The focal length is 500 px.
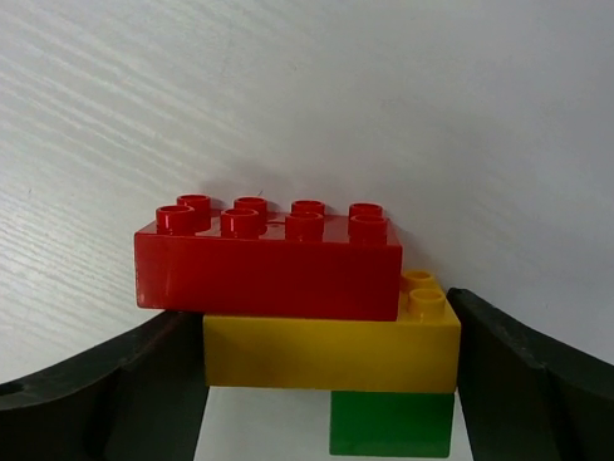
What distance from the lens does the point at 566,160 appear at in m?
0.136

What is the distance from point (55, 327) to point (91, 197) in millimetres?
44

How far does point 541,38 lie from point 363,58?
48 mm

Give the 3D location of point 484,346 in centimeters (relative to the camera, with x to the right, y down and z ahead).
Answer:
(4.0, 2.6, 11.1)

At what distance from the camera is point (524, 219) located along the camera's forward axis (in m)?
0.141

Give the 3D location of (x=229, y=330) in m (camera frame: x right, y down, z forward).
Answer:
(-0.018, 0.024, 0.117)

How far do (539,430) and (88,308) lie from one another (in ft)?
0.429

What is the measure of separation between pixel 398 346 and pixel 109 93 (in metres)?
0.104

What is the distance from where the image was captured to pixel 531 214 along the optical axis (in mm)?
141

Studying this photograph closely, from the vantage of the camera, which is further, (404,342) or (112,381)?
(404,342)

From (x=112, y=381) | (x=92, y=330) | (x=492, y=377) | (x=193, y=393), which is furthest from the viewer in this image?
(x=92, y=330)

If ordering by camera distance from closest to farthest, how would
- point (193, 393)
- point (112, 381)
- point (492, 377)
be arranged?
point (112, 381)
point (492, 377)
point (193, 393)

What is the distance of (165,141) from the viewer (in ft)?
0.467

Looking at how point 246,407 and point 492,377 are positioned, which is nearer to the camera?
point 492,377

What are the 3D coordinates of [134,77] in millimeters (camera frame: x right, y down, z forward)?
(-47, -42, 139)

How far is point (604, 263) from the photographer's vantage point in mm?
143

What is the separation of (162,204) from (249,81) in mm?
44

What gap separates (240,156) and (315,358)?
61mm

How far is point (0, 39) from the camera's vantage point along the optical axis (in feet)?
0.454

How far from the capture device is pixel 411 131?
0.451 ft

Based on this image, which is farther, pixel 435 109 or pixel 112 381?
pixel 435 109

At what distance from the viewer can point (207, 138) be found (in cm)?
14.1

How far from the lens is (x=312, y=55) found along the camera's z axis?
13.4cm
